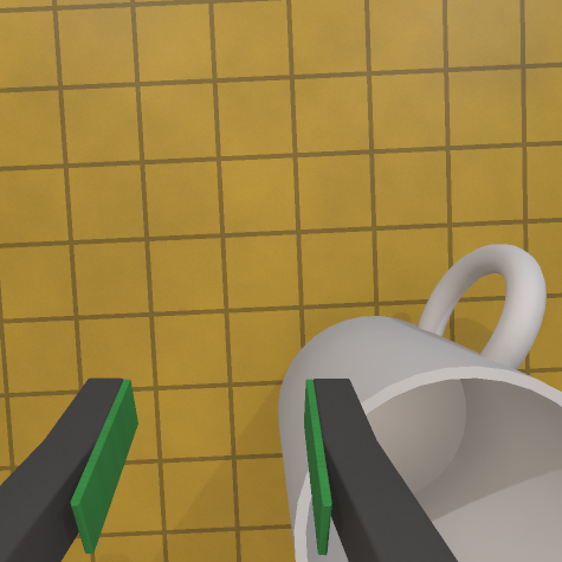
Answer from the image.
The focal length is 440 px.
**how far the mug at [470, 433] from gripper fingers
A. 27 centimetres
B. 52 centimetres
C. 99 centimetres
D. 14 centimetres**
D

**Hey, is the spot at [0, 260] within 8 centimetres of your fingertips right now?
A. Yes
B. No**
B

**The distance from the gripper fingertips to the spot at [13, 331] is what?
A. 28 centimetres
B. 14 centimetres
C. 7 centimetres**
B

